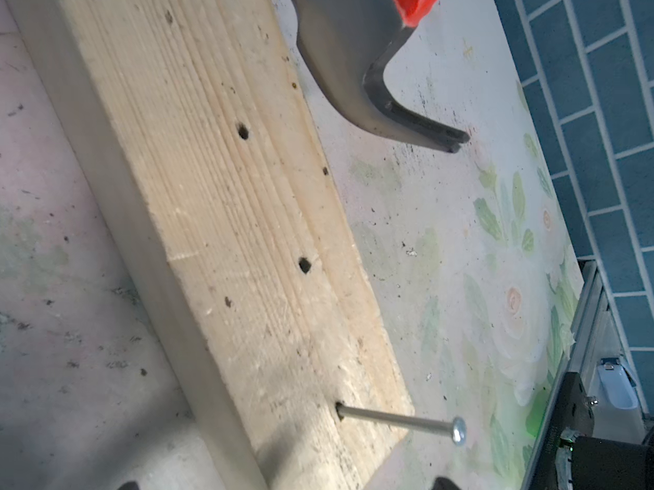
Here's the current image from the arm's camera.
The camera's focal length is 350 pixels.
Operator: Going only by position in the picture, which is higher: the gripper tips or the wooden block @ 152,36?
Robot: The wooden block @ 152,36
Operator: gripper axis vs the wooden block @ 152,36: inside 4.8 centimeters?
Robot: No
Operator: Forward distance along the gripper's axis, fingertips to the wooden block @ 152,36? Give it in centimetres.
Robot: 6.3 centimeters
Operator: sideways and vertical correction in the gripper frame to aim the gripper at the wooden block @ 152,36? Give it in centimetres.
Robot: 4.0 centimeters left and 10.4 centimeters up
